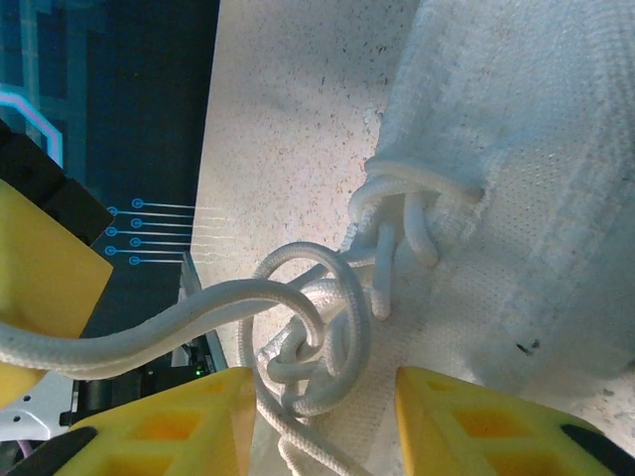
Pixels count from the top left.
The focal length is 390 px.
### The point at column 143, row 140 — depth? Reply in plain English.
633 millimetres.

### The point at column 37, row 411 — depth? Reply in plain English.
368 millimetres.

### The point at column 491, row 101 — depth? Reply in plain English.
103 millimetres.

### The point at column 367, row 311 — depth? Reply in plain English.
101 millimetres.

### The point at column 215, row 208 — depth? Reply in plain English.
508 millimetres.

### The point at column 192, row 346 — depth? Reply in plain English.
531 millimetres.

